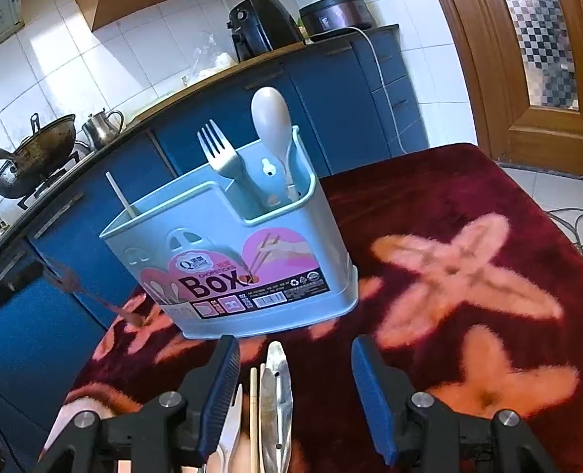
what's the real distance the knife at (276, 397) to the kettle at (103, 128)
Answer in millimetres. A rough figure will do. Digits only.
1061
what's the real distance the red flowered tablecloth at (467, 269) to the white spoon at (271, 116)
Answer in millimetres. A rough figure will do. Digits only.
190
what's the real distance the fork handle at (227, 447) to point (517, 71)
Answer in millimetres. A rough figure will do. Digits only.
1518
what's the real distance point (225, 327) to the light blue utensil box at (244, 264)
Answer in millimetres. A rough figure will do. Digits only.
83
